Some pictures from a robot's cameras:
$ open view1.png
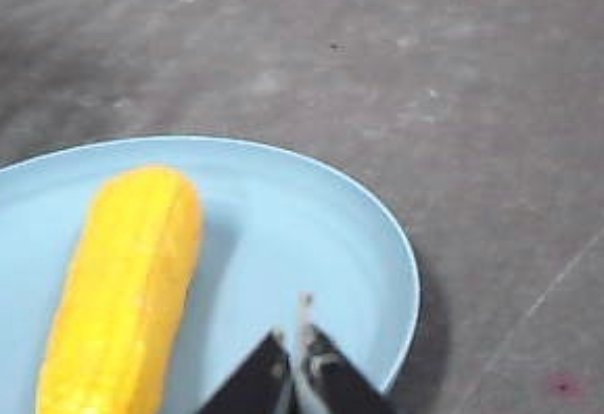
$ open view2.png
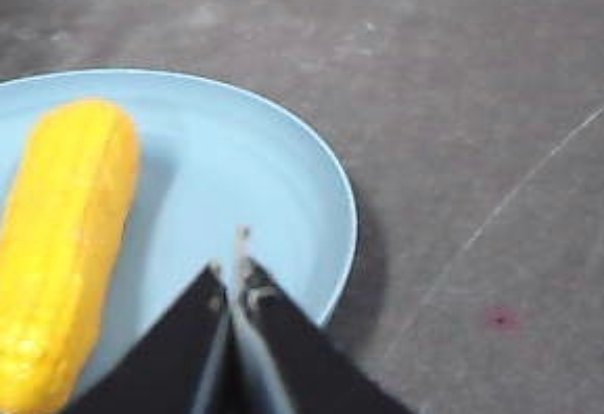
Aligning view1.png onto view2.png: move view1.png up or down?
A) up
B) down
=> A)
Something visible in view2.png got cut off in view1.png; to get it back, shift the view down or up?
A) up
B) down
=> B)
